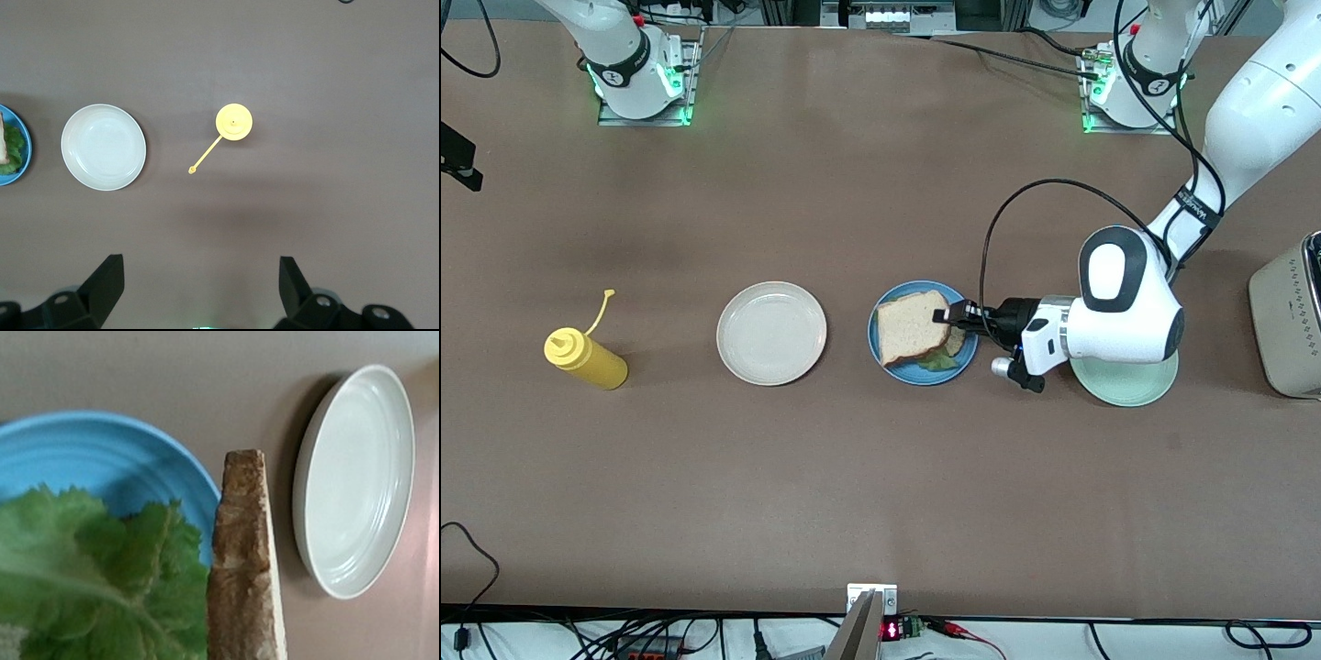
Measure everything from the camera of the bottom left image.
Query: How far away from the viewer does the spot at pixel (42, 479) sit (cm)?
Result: Around 23.4cm.
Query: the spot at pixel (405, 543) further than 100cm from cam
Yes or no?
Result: no
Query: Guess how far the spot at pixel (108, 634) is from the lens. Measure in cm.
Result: Maybe 22.3cm.
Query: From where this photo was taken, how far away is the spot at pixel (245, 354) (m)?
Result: It's 0.329m away.
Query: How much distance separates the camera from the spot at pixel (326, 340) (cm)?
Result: It's about 39.6cm away.
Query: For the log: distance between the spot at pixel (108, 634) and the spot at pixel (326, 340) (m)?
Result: I'd say 0.280m.
